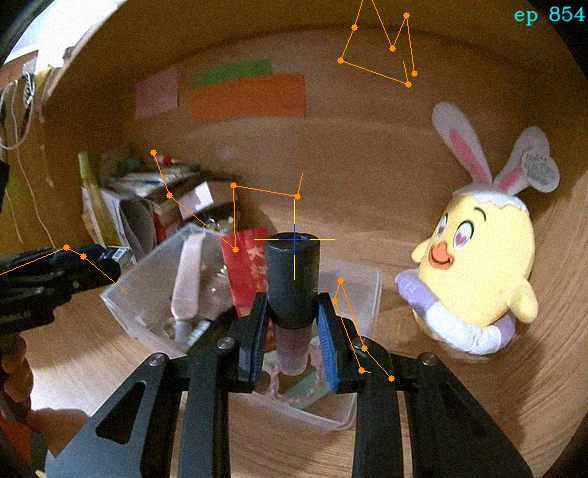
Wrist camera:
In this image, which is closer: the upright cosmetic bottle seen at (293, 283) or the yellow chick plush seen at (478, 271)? The upright cosmetic bottle is the nearer one.
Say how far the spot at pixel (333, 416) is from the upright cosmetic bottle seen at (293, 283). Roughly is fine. The distance is about 16 cm.
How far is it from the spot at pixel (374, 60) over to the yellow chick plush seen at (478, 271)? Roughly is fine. Straight line: 27 cm.
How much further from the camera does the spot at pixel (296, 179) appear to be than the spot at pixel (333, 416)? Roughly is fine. 17 cm farther.
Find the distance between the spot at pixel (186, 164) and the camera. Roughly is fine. Looks like 37 cm.
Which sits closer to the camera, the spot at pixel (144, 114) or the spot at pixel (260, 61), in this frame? It looks like the spot at pixel (260, 61) is nearer.
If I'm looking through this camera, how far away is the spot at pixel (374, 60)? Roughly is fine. 20 cm or so.
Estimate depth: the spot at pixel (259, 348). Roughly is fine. Close to 8 cm.
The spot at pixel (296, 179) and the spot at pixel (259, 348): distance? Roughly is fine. roughly 29 cm
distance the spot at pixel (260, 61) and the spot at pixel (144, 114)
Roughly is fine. Around 29 cm, point to point.
